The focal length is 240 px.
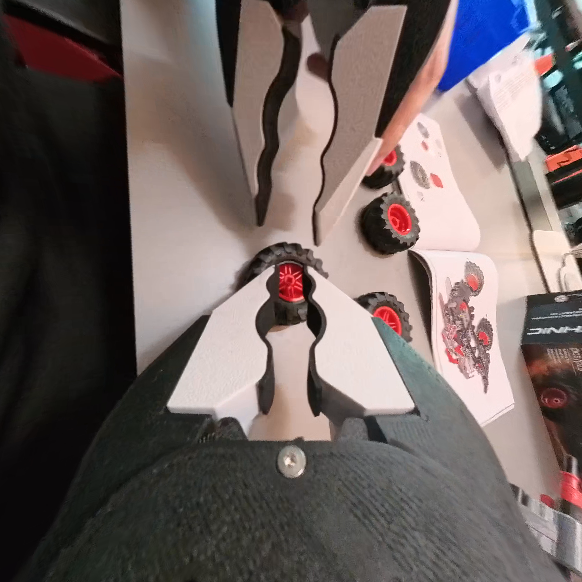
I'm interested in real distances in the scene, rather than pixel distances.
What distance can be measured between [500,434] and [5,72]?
0.499 metres

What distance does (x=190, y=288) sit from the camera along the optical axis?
0.499 ft

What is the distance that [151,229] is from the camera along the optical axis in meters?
0.149

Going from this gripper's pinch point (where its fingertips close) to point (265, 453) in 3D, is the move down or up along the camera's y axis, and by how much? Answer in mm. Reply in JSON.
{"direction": "down", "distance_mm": 48}

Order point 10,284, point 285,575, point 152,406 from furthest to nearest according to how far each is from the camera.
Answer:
1. point 10,284
2. point 152,406
3. point 285,575

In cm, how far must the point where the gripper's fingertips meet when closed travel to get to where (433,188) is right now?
25.0

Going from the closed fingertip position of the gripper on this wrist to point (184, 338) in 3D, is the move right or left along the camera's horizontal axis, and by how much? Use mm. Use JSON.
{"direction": "left", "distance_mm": 37}

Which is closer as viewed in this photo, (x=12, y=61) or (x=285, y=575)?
(x=285, y=575)

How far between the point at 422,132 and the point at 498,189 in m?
0.191

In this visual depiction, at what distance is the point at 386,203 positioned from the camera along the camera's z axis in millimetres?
219

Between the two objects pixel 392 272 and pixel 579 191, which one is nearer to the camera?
pixel 392 272

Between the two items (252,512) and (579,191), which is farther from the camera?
(579,191)

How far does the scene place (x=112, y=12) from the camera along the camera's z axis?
20.4 cm

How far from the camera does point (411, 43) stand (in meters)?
0.092

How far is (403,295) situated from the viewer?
0.789ft

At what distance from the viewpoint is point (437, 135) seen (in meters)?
0.340

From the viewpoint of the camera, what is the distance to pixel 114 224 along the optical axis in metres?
0.143

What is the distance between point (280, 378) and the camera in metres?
0.166

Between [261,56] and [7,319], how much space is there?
0.558ft

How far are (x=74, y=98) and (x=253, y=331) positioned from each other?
0.685ft

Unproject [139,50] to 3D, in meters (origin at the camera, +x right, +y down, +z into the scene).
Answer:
(-0.105, -0.167, 0.169)

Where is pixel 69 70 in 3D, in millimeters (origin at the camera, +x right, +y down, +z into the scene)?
(-571, -569, 629)

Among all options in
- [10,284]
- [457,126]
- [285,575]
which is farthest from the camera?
[457,126]

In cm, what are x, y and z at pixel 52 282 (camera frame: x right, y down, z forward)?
(-12.0, -0.4, 12.3)

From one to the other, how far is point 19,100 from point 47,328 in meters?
0.142

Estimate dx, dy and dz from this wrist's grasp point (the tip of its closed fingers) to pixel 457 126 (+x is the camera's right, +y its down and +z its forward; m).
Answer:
(0.259, -0.241, 0.228)

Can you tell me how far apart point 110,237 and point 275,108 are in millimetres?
116
